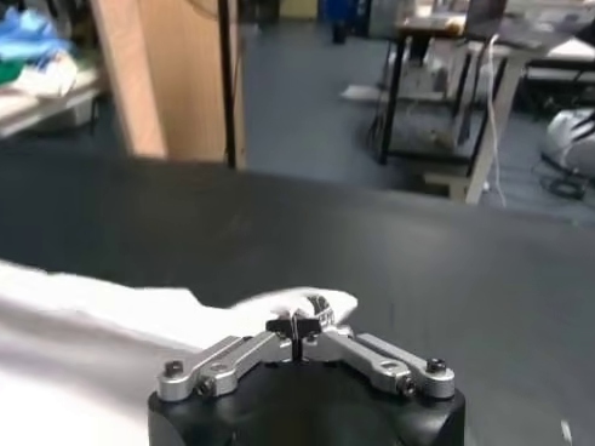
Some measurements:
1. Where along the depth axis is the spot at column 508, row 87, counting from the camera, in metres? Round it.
approximately 1.44 m
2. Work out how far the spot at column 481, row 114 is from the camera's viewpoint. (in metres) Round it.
approximately 3.30 m
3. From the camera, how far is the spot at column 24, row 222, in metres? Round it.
approximately 0.44 m
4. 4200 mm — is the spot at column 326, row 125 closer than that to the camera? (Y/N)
Y
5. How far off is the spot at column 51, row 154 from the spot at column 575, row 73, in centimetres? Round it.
approximately 385 cm
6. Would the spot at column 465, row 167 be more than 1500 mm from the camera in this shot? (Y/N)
Y
